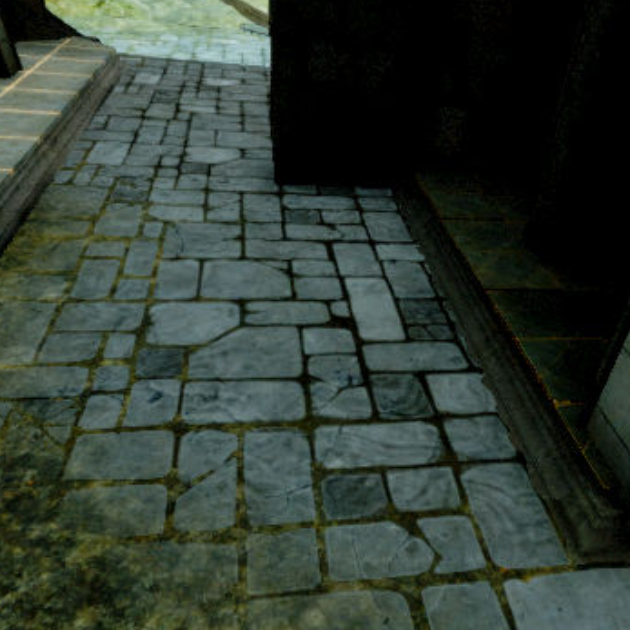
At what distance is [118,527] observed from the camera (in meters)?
3.33

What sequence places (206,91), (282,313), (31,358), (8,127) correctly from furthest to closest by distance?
(206,91)
(8,127)
(282,313)
(31,358)

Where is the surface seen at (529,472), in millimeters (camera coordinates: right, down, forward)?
(1478, 1085, 3735)

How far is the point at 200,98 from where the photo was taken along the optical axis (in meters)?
11.4

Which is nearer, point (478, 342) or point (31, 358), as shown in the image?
point (31, 358)

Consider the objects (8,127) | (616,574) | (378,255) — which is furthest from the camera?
(8,127)

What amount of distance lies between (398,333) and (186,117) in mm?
6760

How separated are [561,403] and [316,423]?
177 cm

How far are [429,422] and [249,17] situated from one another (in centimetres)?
1863

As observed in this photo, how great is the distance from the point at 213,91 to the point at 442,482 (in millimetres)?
10093

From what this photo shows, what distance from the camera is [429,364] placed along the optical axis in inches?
189

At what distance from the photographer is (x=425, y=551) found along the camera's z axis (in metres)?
3.18

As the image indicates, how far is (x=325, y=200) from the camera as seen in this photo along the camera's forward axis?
7730 millimetres

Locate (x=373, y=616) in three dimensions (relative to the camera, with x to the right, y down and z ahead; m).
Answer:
(0.30, 1.59, 2.83)

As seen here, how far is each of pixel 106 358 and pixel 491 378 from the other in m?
3.03

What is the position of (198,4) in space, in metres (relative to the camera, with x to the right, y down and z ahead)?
(-3.16, -8.70, 19.04)

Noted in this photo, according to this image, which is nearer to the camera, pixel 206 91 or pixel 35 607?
pixel 35 607

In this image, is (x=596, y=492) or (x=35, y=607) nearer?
(x=35, y=607)

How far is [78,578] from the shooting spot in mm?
3036

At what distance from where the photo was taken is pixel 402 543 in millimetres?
3226

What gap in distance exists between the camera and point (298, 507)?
346cm

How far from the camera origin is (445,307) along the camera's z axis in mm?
5607

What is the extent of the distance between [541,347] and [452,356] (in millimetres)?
745
